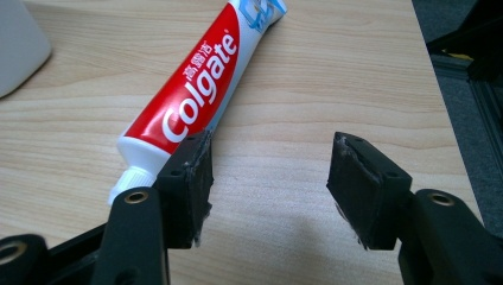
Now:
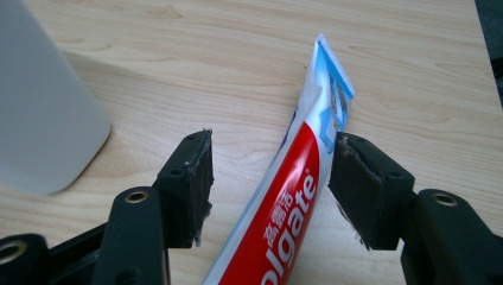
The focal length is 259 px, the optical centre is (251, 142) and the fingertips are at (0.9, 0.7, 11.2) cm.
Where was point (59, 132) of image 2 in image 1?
out of view
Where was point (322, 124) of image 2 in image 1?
[241, 1]
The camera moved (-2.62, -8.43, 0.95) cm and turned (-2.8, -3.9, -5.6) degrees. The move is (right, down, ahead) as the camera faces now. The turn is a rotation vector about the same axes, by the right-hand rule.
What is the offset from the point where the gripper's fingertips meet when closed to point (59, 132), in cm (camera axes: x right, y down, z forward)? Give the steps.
Match in image 1: out of view, so can't triangulate
Depth by eye ~ 14.7 cm
Right of the camera = (x - centre x) * depth / focal length = (59 - 251) * 14.7 / 259 = -10.9 cm
Down from the camera = (y - centre y) * depth / focal length = (132 - 142) * 14.7 / 259 = -0.6 cm
Offset = (right, down, depth) - fingertips = (-10.9, -0.6, 14.7) - (0.9, 0.7, 11.2) = (-11.8, -1.3, 3.5) cm
Between the fingers? no
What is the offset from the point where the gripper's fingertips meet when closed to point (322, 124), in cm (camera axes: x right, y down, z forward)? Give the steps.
Match in image 1: (241, 1)
Lens distortion: small
Without the rotation = (241, 1) rotated by (2.8, 3.9, 5.6) degrees = (273, -16)
Parallax in y = -16 - 124 = -140 px
Pixels from centre = -16 - 142 = -158 px
Depth = (focal length * move down - pixels from centre * move ahead) / parallax = (259 * (-8.43) - (-158) * 0.95) / (-140) = (-2183.37 - (-150.1)) / (-140) = -2033.27 / (-140) = 14.5 cm
Right of the camera = (x - centre x) * depth / focal length = (322 - 251) * 14.5 / 259 = 4.0 cm
Down from the camera = (y - centre y) * depth / focal length = (124 - 142) * 14.5 / 259 = -1.0 cm
Offset = (right, down, depth) - fingertips = (4.0, -1.0, 14.5) - (0.9, 0.7, 11.2) = (3.1, -1.7, 3.3) cm
Between the fingers? no
